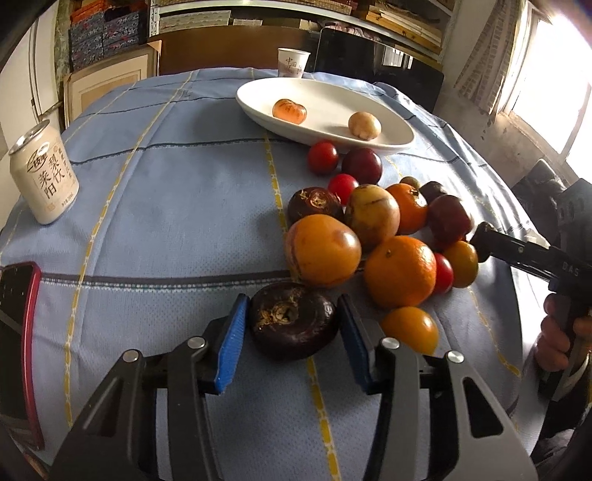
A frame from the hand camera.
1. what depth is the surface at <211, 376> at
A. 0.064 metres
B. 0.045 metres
A. 0.064 metres
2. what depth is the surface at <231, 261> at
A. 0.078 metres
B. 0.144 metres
B. 0.144 metres
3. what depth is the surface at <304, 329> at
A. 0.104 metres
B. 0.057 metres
A. 0.104 metres
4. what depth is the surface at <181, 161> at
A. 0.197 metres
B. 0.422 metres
A. 0.197 metres
